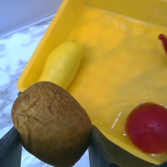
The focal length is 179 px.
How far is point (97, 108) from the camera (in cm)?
33.6
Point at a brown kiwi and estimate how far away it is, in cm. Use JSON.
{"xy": [51, 124], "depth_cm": 11.2}
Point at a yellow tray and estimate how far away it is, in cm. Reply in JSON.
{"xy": [55, 37], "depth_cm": 34.8}
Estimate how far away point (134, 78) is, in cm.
32.5
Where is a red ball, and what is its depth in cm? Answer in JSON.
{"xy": [153, 127], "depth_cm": 23.8}
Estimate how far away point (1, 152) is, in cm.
8.2
